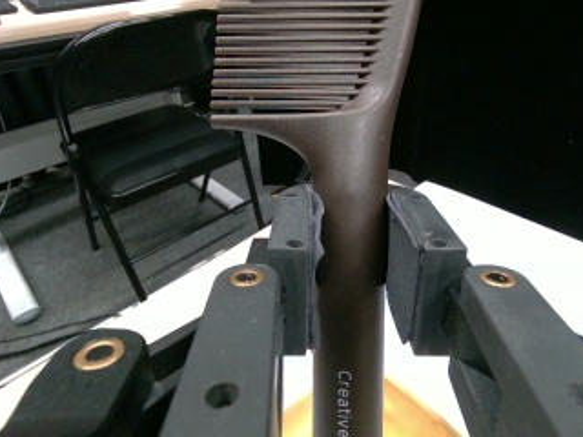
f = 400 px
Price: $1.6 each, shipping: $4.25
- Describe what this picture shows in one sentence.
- A black gripper holds a dark brown comb upright above a white surface, with a black folding chair in the background.
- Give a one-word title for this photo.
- Comb
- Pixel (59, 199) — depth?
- Pixel (59, 199) sits about 172.8 cm away.
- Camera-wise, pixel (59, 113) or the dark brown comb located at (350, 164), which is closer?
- The dark brown comb located at (350, 164) is closer.
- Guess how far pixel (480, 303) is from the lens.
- Maybe 6.5 cm.
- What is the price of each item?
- The price is $1.6 each.
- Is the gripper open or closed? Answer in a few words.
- Closed around an object
